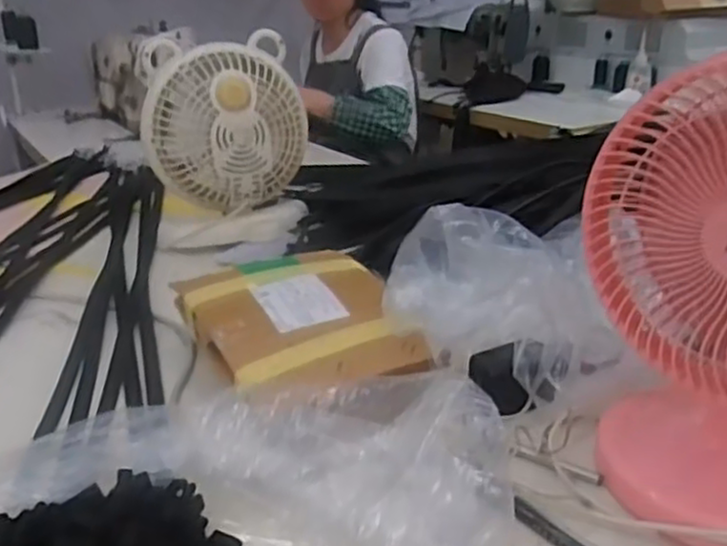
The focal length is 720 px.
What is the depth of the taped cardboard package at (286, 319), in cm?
67.1
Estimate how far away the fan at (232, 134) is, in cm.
96.7
